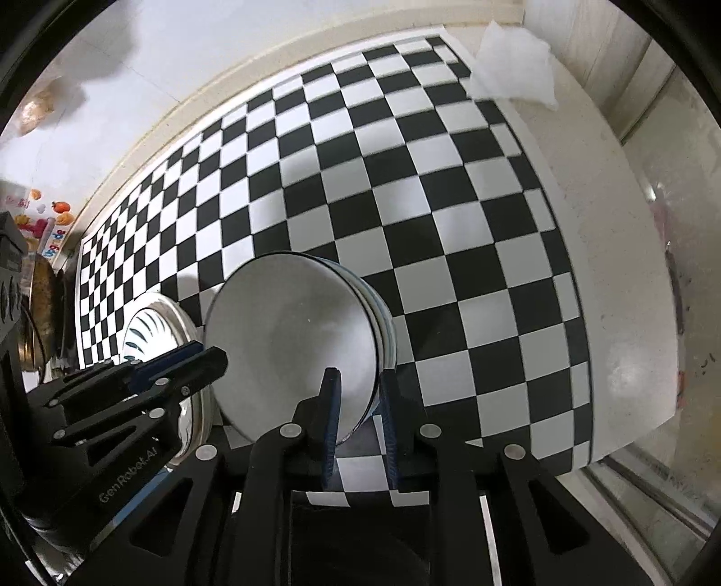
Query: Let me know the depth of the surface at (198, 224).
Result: 29.4 cm
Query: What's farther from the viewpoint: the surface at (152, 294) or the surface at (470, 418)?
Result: the surface at (152, 294)
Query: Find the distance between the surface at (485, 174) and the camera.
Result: 20.6 cm
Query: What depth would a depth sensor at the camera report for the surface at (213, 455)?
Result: 6.2 cm
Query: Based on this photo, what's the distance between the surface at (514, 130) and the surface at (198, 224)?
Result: 36.8 cm
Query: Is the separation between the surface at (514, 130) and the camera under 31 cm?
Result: yes
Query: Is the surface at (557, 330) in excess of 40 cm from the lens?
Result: no
